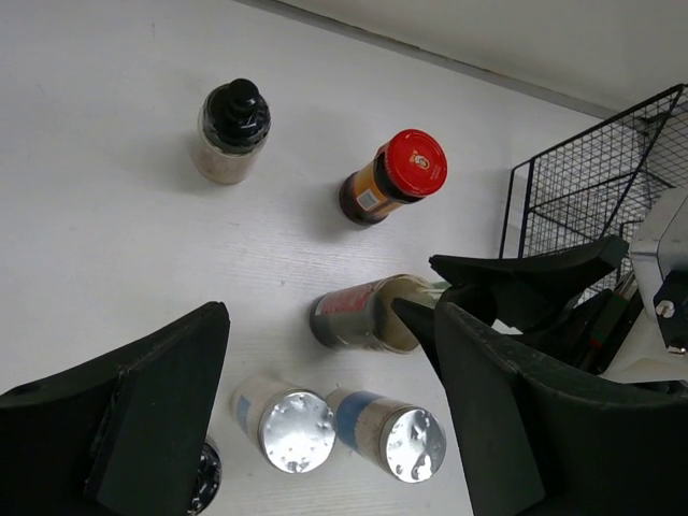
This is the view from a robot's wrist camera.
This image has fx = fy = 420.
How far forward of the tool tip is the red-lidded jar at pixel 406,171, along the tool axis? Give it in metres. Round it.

0.23

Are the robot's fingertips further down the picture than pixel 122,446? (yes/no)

No.

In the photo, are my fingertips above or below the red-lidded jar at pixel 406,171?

Below.

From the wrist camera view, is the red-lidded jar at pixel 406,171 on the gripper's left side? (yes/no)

No.

